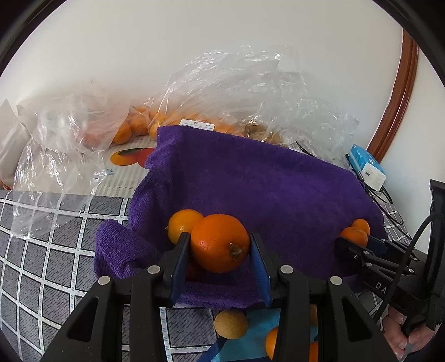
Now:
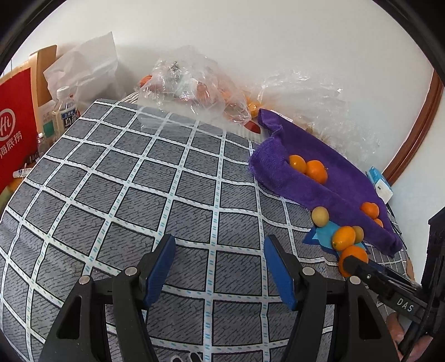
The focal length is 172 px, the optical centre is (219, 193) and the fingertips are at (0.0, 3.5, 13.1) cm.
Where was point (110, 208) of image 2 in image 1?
out of view
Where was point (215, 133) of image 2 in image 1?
[78, 208]
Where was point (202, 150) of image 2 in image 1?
[60, 247]
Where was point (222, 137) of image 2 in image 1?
[84, 212]
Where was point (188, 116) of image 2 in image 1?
[54, 192]
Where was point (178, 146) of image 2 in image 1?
[42, 248]
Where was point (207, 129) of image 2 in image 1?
[69, 206]
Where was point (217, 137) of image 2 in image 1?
[78, 215]
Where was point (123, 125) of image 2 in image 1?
[10, 227]
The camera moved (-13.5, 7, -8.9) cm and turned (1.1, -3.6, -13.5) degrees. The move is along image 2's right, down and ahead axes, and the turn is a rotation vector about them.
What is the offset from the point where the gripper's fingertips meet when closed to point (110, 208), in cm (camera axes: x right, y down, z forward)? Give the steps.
Same point in image 1: out of view, so can't triangulate
Depth by eye ~ 11.6 cm
Right of the camera ~ -8.7 cm
Down from the camera ~ 1.2 cm
From the fingertips = (right, down, depth) - fingertips = (-8.7, 1.2, 11.6) - (0.0, 3.5, 13.1) = (-8.7, -2.3, -1.5) cm
Is that point where the fingertips would close? no
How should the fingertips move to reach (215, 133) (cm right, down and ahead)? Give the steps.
Same point in image 1: (78, 208)
Lens distortion: too large to triangulate
Depth by eye ~ 23.2 cm
Right of the camera ~ -0.5 cm
Down from the camera ~ -8.4 cm
From the fingertips = (right, down, depth) - fingertips = (-0.5, -8.4, 23.2) - (0.0, 3.5, 13.1) = (-0.5, -11.9, 10.1) cm
Is that point where the fingertips would close? no
